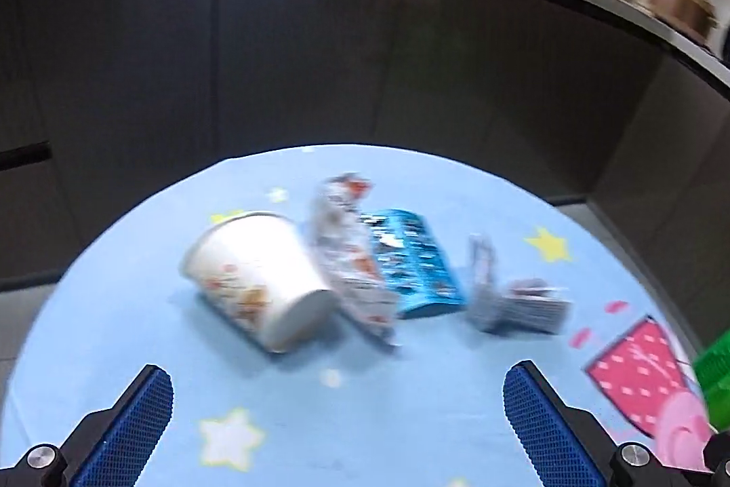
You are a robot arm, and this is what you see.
how far is the tipped white paper cup from the camera along each axis (x right, y down, z forward)? give three numbers in metres.
Answer:
(-0.046, 0.017, 0.233)
I need the 3D location of the crumpled white wrapper in the camera's coordinate frame (x right, y down, z forward). What is it in metres?
Answer:
(0.007, 0.003, 0.265)
